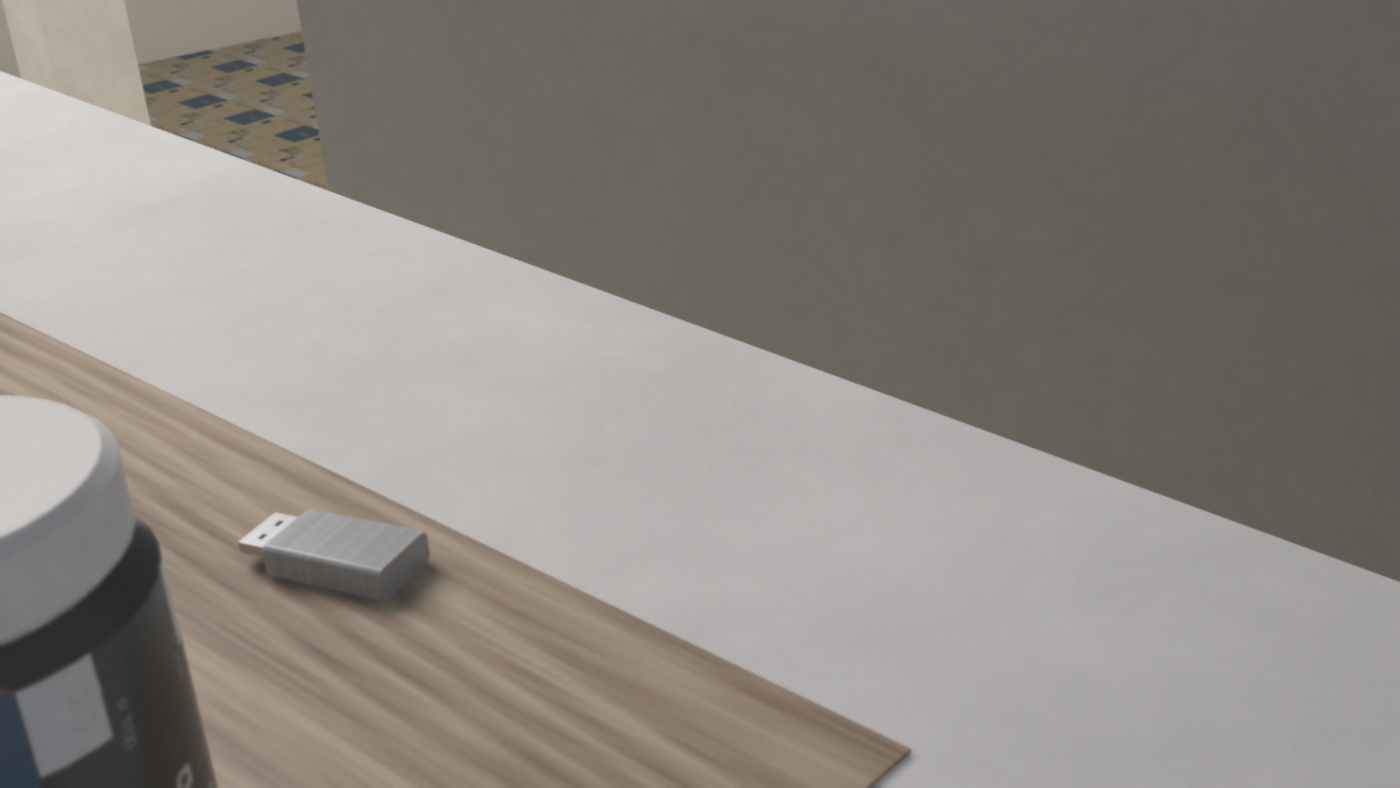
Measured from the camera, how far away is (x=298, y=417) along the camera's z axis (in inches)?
18.29

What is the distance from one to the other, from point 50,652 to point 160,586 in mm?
23

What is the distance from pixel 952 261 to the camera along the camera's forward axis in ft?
2.407

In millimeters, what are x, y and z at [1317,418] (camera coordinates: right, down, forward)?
(230, 9, 632)

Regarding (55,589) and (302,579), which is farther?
(302,579)

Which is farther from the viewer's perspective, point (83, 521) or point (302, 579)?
point (302, 579)

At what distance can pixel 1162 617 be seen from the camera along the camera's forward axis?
356mm

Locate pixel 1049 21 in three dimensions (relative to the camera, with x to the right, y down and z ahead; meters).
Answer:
(0.135, -0.144, 0.654)

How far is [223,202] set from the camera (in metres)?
0.626

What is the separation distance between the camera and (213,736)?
33.8 cm

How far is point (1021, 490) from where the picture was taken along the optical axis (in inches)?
16.00

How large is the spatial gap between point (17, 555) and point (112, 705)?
28 millimetres

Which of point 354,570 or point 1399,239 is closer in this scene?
point 354,570

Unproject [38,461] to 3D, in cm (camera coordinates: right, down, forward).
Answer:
(-9.3, 0.9, 23.9)

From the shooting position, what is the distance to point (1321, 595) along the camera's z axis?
0.360 metres

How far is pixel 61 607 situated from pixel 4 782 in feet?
0.080

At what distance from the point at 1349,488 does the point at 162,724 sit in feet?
1.646

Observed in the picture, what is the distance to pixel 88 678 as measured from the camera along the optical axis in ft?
0.758

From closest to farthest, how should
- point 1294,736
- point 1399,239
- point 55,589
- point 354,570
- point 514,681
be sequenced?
1. point 55,589
2. point 1294,736
3. point 514,681
4. point 354,570
5. point 1399,239

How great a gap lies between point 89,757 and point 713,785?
0.397ft

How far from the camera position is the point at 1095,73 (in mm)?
647

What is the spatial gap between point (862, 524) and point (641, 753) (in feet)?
0.312

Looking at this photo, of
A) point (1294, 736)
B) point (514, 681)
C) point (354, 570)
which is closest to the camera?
point (1294, 736)
